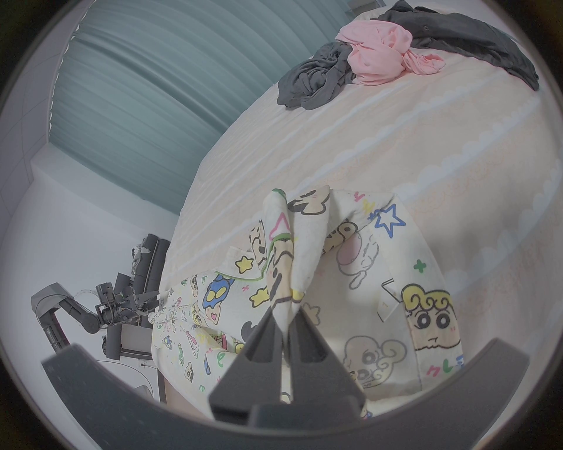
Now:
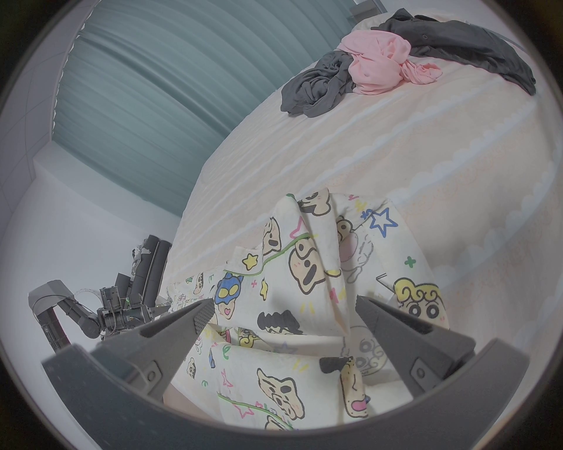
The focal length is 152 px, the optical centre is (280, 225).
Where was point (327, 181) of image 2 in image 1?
[327, 175]
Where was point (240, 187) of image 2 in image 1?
[236, 183]
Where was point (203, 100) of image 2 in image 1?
[199, 96]
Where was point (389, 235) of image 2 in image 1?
[396, 235]
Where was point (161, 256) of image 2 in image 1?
[161, 255]
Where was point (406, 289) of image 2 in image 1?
[415, 297]
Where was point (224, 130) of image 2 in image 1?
[223, 127]
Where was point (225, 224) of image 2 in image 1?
[220, 222]
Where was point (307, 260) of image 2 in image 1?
moved
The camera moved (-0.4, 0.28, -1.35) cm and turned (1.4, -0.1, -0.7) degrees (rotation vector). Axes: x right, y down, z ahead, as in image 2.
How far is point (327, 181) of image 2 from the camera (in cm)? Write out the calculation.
In image 1: (327, 175)
Lens distortion: small
Corrected for the turn = (327, 175) rotated by (-1.4, 0.1, 0.7) degrees = (328, 180)
Disparity in x = 328 - 327 = 1 px, too small to triangulate
Depth by eye ~ 18.1 cm
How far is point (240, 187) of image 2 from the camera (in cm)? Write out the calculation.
In image 1: (236, 183)
Lens distortion: small
Corrected for the turn = (236, 183) rotated by (-1.4, 0.1, 0.7) degrees = (237, 186)
Disparity in x = 237 - 240 = -3 px, too small to triangulate
Depth by eye ~ 36.2 cm
